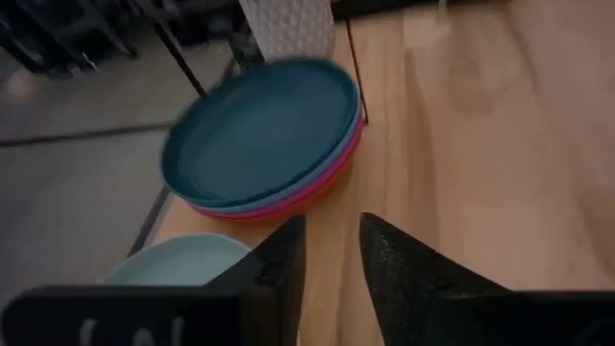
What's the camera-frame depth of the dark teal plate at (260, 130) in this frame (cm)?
32.0 centimetres
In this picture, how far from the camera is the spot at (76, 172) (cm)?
205.4 centimetres
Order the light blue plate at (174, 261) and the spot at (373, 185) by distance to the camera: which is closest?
The light blue plate at (174, 261)
